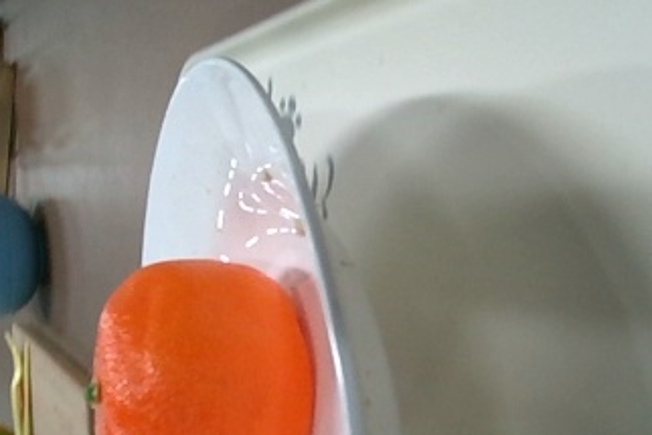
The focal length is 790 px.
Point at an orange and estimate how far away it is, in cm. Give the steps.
Pixel: (203, 363)
Opposite edges: (94, 383), (312, 383)
Size in the image = 312 - 94 = 218 px
Actual size ≈ 5.7 cm
Distance from the camera = focal length * actual size / size in the image = 790 * 5.7 / 218 = 20.7 cm
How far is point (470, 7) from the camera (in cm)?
22.1
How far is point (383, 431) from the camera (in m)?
0.152
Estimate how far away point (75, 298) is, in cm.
64.0
